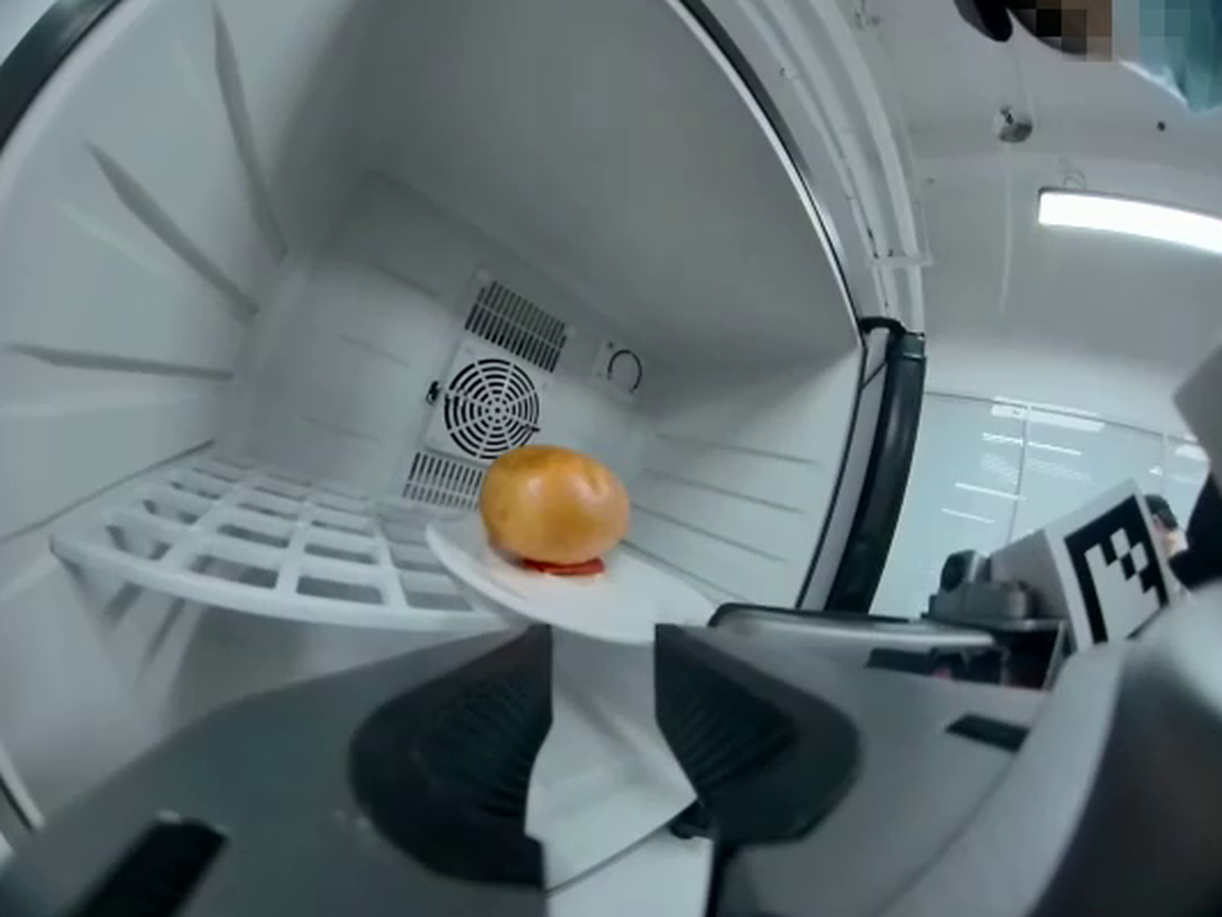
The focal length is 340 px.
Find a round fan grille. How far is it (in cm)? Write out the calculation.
Position in the image: (489, 411)
Edge pixels: (445, 409), (537, 409)
Span in pixels = 537 - 445 = 92 px
Real span ≈ 7.6 cm
Distance = focal length × real span / span in pixels = 340 × 7.6 / 92 = 28.1 cm
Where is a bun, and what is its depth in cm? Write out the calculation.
Position in the image: (551, 505)
Edge pixels: (480, 504), (629, 504)
Span in pixels = 629 - 480 = 149 px
Real span ≈ 6.3 cm
Distance = focal length × real span / span in pixels = 340 × 6.3 / 149 = 14.4 cm
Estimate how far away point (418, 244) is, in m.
0.21
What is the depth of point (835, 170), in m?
1.17
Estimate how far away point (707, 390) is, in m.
0.34
